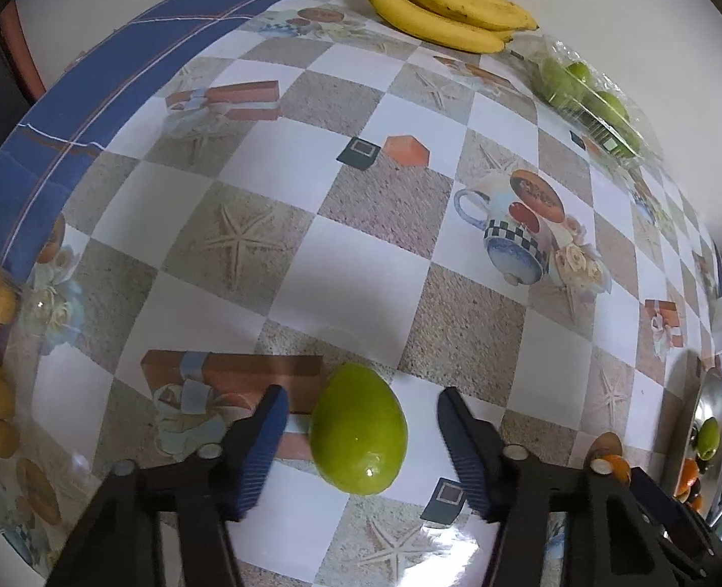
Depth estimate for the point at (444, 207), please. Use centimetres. ~17.9 centimetres
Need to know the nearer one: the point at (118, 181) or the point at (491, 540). the point at (491, 540)
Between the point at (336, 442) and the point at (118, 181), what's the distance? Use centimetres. ~20.7 centimetres
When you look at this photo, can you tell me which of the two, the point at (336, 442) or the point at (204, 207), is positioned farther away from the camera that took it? the point at (204, 207)
